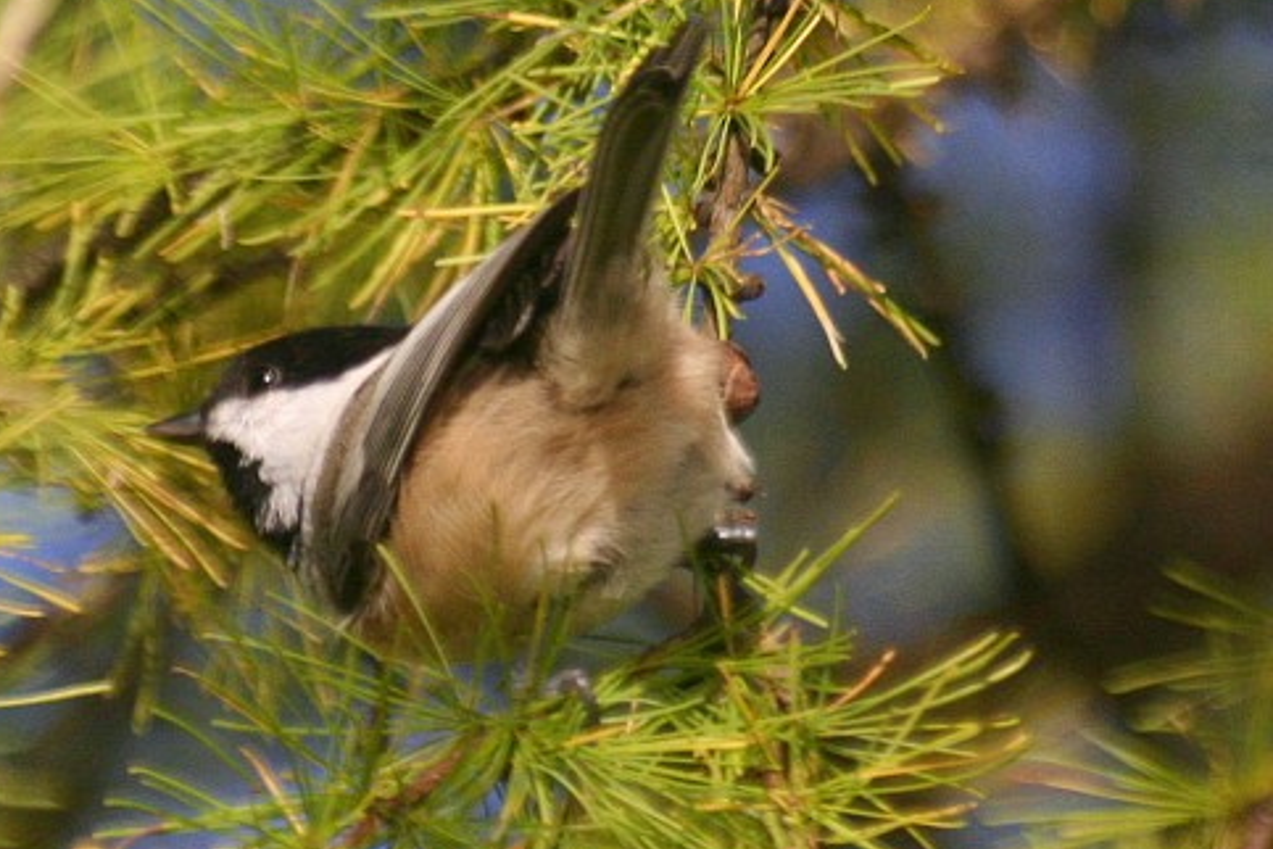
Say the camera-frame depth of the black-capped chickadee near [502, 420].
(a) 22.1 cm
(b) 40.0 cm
b
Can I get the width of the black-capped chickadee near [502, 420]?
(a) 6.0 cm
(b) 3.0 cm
a
